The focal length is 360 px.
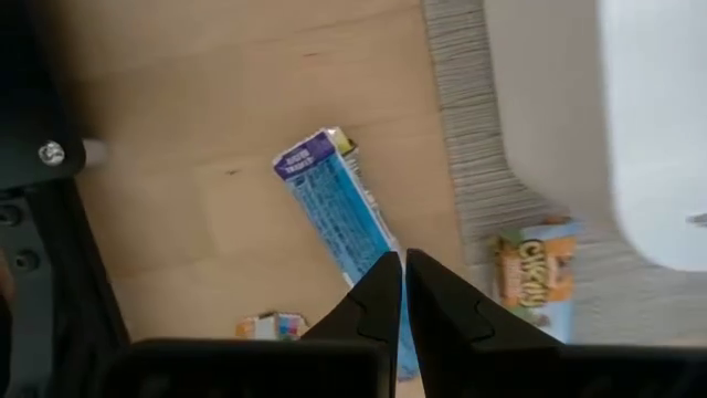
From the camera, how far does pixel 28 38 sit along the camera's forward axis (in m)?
0.140

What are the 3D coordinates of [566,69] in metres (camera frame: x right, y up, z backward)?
(0.065, 0.041, -0.109)

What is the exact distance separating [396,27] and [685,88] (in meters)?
0.110

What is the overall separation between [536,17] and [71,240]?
21.4 cm

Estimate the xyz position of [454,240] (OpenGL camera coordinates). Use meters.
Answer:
(0.050, -0.019, -0.184)

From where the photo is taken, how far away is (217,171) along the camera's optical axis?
175mm

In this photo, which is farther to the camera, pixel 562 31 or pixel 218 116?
pixel 218 116

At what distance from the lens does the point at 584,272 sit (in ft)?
0.619

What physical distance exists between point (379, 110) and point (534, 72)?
0.222ft

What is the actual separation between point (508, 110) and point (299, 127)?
9.6 centimetres

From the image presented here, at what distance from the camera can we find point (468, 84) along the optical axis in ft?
0.552

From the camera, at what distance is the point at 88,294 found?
6.67 inches

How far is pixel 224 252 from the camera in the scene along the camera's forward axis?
18.3 centimetres

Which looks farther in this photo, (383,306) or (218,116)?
(218,116)

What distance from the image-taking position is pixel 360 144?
0.173 meters

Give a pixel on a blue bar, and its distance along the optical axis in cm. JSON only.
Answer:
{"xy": [336, 221], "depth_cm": 16.3}

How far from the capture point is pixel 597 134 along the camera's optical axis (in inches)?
3.96
